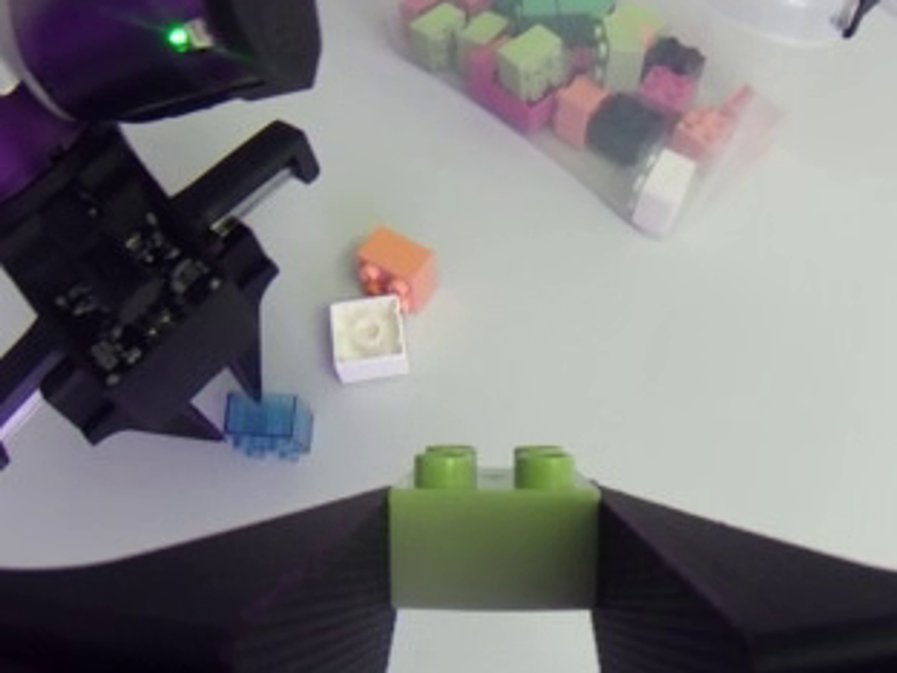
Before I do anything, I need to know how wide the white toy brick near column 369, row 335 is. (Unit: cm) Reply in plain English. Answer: The span of the white toy brick near column 369, row 335 from edge to edge is 3.1 centimeters.
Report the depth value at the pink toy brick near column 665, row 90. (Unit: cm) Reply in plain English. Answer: The distance between the lens and the pink toy brick near column 665, row 90 is 25.3 centimeters.
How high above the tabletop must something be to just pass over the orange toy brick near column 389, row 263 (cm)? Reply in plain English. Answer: The top of the orange toy brick near column 389, row 263 is 3.2 centimeters above the tabletop.
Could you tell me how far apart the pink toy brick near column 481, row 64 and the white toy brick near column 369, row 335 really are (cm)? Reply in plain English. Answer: The pink toy brick near column 481, row 64 and the white toy brick near column 369, row 335 sit about 16.8 centimeters from each other.
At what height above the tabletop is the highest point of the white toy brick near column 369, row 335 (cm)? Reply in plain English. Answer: Measured up from the tabletop, the highest point of the white toy brick near column 369, row 335 is at 2.0 centimeters.
